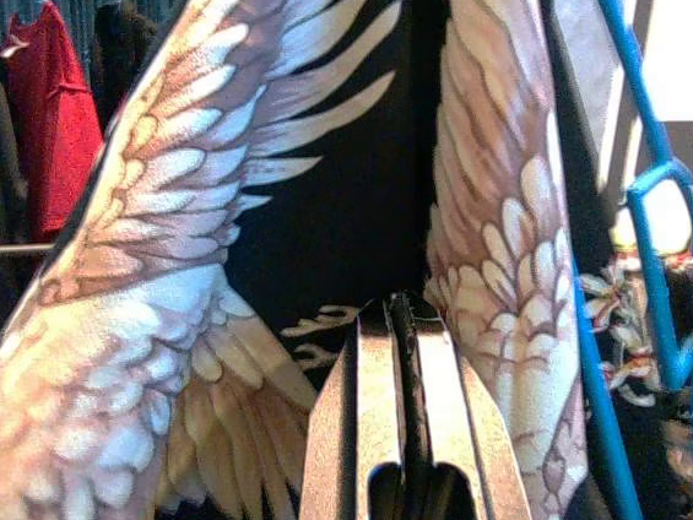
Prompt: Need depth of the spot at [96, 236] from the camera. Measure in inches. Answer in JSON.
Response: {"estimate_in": 3}

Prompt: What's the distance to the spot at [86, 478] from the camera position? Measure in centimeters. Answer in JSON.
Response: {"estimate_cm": 8}

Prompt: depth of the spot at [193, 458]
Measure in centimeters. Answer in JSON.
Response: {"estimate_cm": 11}

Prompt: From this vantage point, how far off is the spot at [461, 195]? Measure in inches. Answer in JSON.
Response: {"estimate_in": 4}

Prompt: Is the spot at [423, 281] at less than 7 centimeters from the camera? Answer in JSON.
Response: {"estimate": false}

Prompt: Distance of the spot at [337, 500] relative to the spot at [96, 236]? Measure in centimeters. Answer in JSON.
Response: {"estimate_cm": 6}

